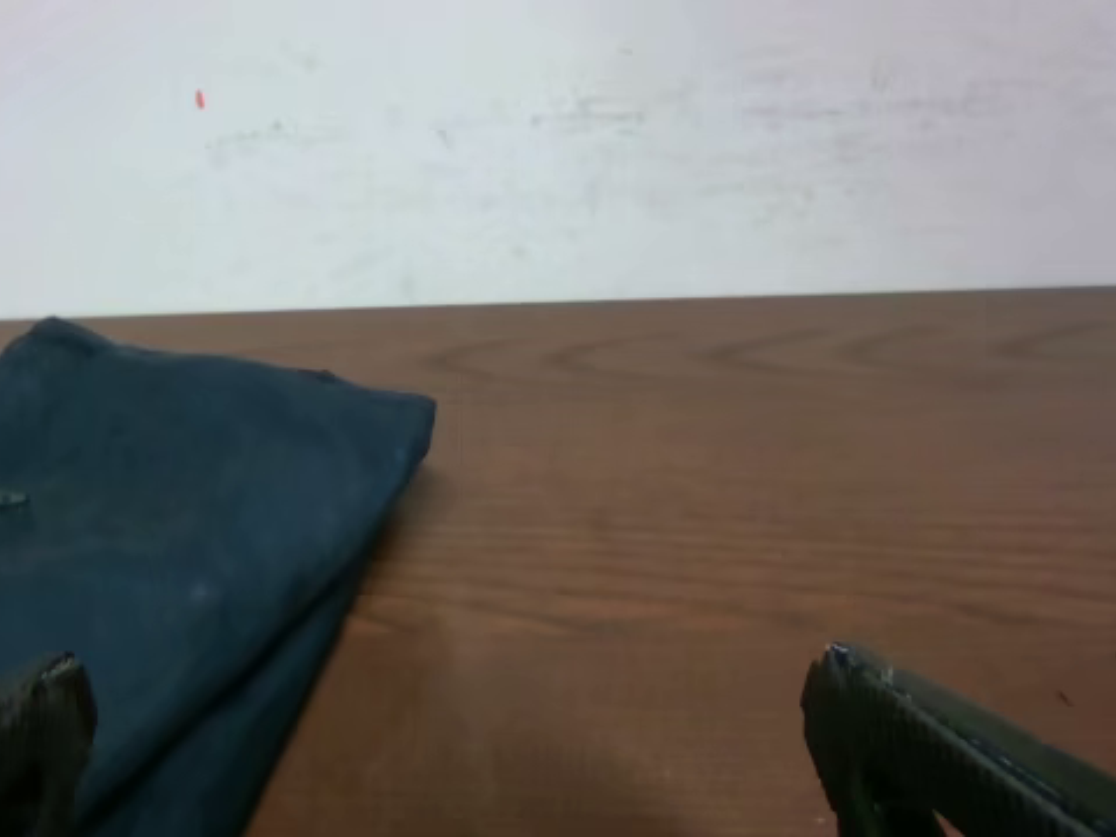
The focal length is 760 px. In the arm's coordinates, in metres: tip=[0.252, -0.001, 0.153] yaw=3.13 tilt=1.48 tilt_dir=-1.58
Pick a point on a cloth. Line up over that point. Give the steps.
Cloth: at (117, 510)
Where the gripper would land: below the image
Error right in the image ≈ -0.134 m
Error up in the image ≈ 0.171 m
Image right, in the arm's axes = (cos(yaw), sin(yaw)) = (cos(3.13), sin(3.13)) = (-1.000, 0.012)
Image up, in the arm's axes = (-sin(yaw), cos(yaw)) = (-0.012, -1.000)
Move = error right * image right + error up * image up = -0.134 * (-1.000, 0.012) + 0.171 * (-0.012, -1.000) = (0.132, -0.173) m
New position = tip + move = (0.252, -0.001) + (0.132, -0.173) = (0.384, -0.174) m
Length of the move = sqrt(0.132^2 + (-0.173)^2) = 0.218 m
Lined up before moving (within 0.02 m)? 0.218 >= 0.02, so no
